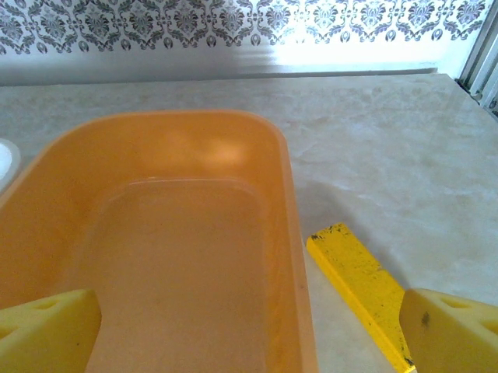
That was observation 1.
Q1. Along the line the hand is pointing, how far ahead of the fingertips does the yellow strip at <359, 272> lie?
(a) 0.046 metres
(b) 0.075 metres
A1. b

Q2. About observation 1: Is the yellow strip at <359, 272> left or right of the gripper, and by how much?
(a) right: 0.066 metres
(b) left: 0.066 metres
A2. a

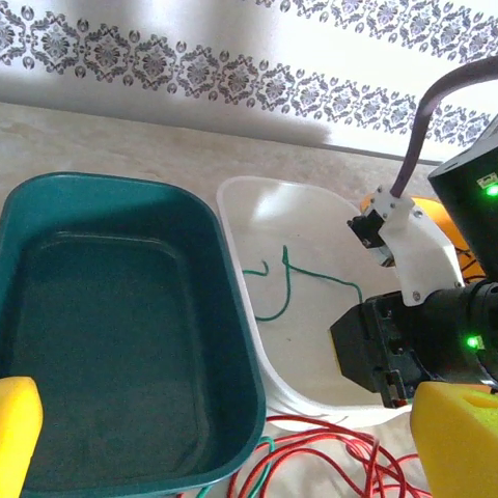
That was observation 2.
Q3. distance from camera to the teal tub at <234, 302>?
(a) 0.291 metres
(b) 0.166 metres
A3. a

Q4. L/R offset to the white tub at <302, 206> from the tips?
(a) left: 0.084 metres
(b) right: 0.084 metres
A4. b

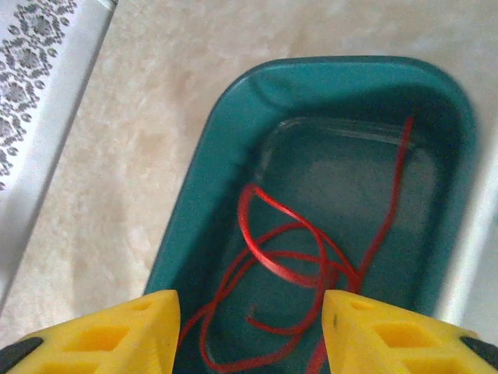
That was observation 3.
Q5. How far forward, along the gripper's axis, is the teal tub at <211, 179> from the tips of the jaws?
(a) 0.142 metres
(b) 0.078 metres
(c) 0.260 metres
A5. a

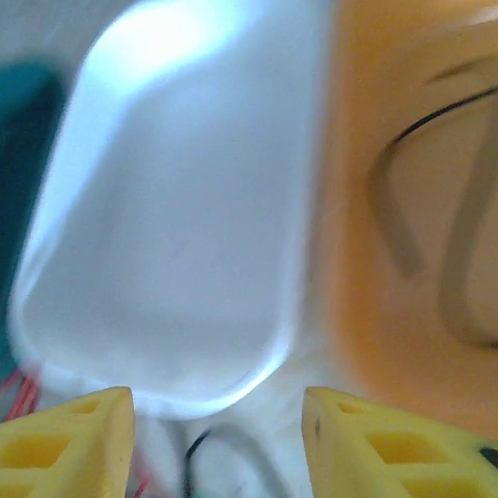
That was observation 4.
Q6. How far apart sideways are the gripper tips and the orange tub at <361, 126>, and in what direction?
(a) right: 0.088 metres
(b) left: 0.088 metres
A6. a

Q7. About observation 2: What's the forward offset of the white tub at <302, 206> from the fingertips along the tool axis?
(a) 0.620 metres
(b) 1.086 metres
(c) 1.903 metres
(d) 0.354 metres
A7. d

